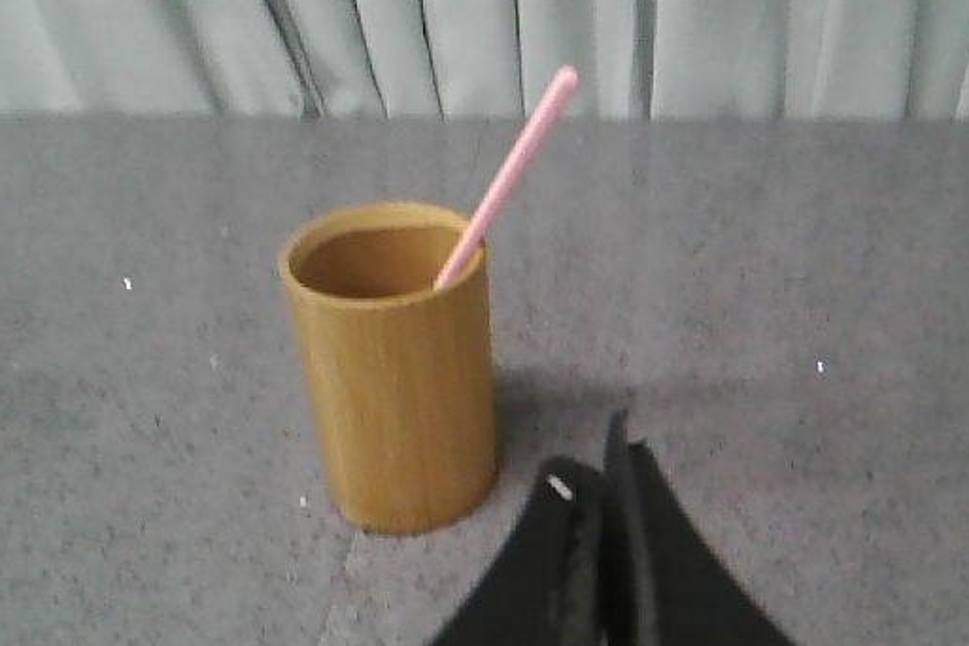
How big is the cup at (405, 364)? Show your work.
Real size: about 14.5 cm
Edge pixels: (369, 204), (442, 523)
Apparent size = sqrt((442 - 369)^2 + (523 - 204)^2) = 327 px
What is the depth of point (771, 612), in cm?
38.5
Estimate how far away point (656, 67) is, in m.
0.773
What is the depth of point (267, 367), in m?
0.520
